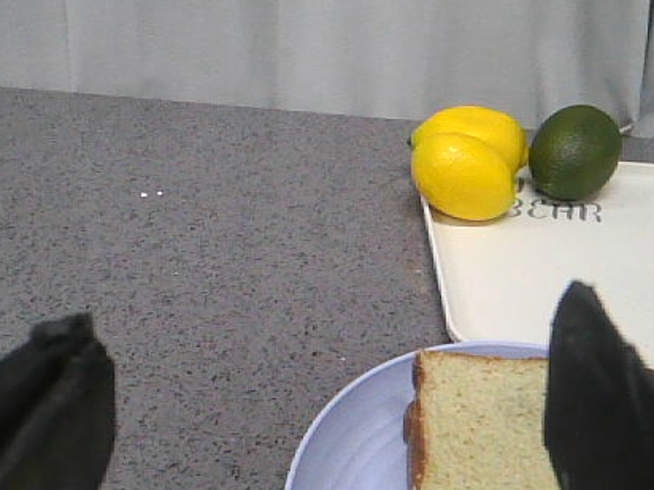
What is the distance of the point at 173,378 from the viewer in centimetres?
41.1

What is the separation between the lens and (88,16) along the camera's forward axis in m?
0.676

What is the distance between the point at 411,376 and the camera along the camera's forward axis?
0.388 meters

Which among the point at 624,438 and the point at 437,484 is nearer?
the point at 624,438

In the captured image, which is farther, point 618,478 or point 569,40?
point 569,40

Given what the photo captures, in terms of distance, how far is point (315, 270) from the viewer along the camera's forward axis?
0.504 m

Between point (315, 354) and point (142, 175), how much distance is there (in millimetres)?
240

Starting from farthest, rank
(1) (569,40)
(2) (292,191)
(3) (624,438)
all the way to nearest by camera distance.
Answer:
1. (1) (569,40)
2. (2) (292,191)
3. (3) (624,438)

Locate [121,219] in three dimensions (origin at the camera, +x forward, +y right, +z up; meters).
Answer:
(0.540, -0.141, 0.018)

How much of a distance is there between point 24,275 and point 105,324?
0.236 feet

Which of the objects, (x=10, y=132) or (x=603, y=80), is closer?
(x=10, y=132)

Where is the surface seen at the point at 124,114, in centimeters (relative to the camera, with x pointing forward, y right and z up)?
(68.8, -17.8, 11.5)

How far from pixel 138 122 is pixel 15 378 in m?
0.618

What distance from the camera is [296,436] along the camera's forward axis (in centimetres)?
38.4

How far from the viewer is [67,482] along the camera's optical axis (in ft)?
0.298

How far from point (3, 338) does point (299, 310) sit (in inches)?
6.36

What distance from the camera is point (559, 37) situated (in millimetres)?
692

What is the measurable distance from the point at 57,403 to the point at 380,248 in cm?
44.8

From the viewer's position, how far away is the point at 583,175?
22.64 inches

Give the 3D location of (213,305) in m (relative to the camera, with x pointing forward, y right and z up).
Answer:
(0.465, -0.067, -0.035)

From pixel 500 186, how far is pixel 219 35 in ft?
0.985

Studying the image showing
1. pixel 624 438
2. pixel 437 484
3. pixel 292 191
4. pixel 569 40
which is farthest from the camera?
pixel 569 40

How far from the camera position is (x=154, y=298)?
18.39 inches
